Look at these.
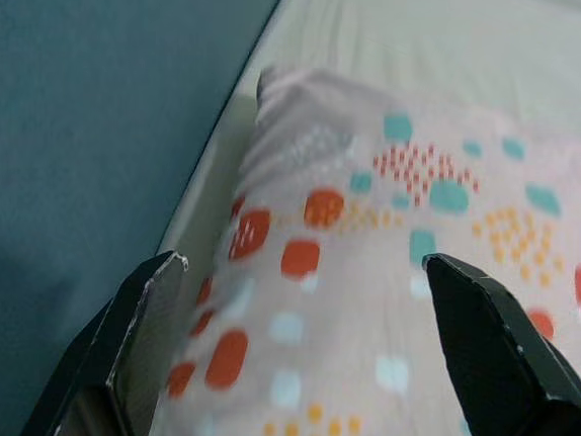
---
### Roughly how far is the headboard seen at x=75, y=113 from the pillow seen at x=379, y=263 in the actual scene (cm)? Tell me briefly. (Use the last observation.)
18.9 cm or so.

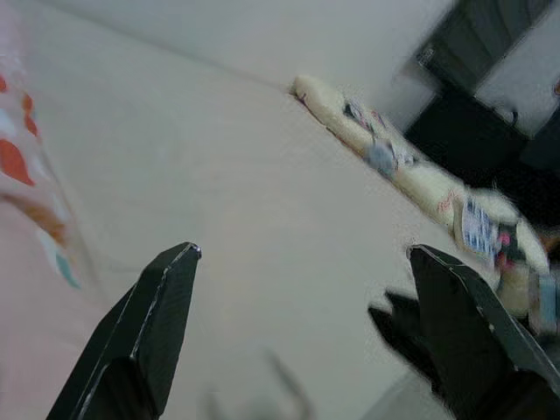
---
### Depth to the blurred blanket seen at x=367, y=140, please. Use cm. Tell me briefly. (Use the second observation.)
113.3 cm from the camera.

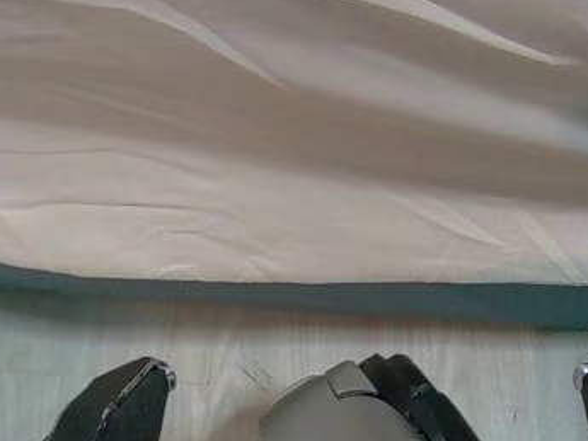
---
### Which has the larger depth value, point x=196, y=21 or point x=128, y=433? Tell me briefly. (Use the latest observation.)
Looks like point x=196, y=21.

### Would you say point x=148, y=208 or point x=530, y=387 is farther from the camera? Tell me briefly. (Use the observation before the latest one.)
Farther: point x=148, y=208

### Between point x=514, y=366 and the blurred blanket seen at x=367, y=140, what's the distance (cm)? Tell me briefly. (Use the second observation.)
Best guess: 111.9 cm.

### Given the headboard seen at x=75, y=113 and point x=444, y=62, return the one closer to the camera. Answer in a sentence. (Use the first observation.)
The headboard seen at x=75, y=113 is in front.

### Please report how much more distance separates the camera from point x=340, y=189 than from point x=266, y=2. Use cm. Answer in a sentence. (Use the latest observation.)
Depth difference is 7.8 cm.

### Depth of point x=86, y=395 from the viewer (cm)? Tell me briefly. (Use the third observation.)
Looks like 9.1 cm.

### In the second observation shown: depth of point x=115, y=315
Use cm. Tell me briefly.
7.4 cm, roughly.

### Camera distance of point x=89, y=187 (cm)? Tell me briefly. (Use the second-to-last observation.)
Somewhere near 40.6 cm.

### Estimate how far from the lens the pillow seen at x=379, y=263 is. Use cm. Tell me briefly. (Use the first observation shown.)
23.8 cm, roughly.

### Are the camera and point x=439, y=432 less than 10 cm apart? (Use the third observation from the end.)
no

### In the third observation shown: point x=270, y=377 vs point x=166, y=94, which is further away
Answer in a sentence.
Point x=270, y=377 is further.

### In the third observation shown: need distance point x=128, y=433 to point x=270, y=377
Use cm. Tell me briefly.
roughly 47.3 cm

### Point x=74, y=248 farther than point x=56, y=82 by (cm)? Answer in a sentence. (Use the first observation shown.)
Point x=74, y=248 sits 5.3 cm further back.

